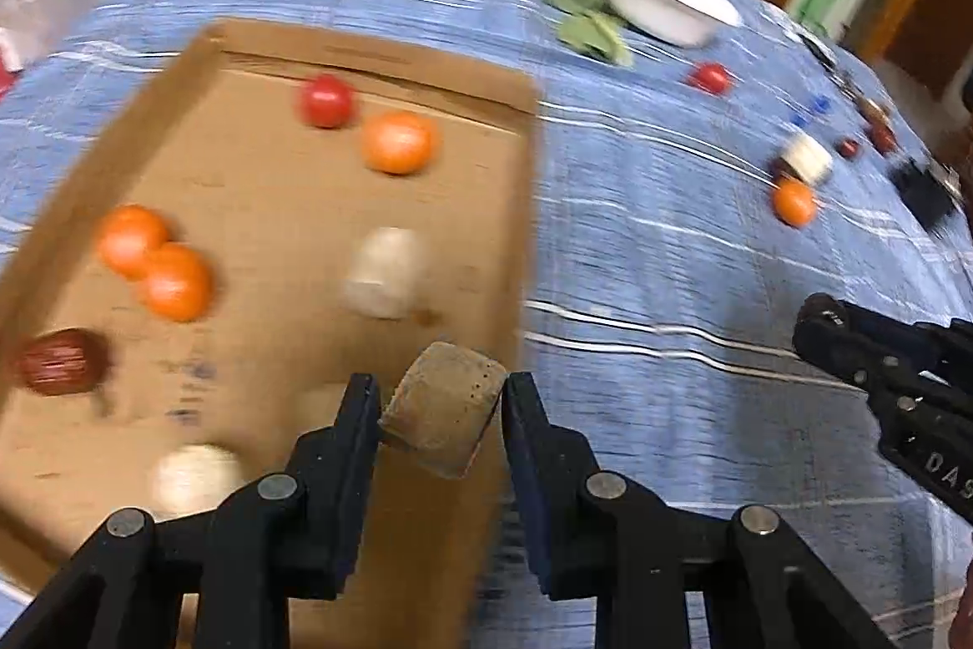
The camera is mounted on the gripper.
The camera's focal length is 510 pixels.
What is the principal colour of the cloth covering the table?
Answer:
The cloth is principally blue.
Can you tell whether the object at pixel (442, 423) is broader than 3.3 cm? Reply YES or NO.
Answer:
NO
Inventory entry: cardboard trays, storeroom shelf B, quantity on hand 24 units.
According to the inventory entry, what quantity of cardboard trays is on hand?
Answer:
The quantity on hand is 24 units.
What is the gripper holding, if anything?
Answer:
A brownish, rough-looking chunk
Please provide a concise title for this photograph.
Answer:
Robotic Gripper at Work Above a Table
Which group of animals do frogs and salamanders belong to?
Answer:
Frogs and salamanders are amphibians.
